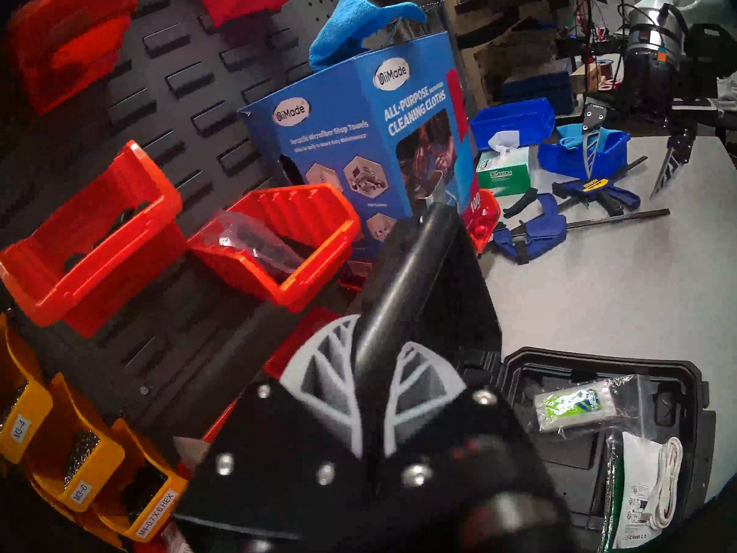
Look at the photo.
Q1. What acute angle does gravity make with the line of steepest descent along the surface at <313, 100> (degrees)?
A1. 5

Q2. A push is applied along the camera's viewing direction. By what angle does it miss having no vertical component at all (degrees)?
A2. 35

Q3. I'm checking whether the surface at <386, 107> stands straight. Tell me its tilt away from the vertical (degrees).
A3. 2

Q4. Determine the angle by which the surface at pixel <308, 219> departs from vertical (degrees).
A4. 4

